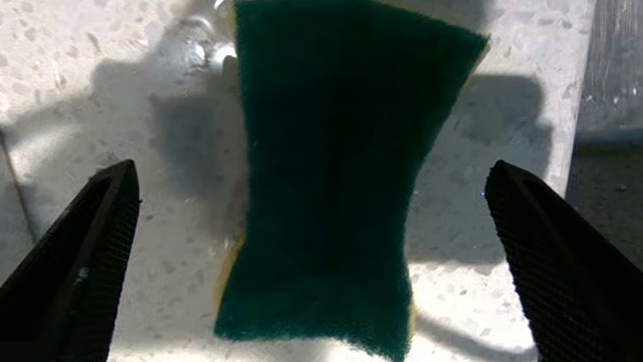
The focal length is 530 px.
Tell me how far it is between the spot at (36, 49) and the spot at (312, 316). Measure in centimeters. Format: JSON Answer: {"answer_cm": 11.1}
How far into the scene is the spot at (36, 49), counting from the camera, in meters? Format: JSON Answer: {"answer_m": 0.140}
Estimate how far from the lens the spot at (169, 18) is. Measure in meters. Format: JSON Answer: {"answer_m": 0.138}
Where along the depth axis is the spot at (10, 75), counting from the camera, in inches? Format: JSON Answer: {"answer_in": 5.6}
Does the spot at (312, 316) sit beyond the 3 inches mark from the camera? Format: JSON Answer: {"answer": true}
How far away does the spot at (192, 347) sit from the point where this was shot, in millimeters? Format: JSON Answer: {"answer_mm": 177}
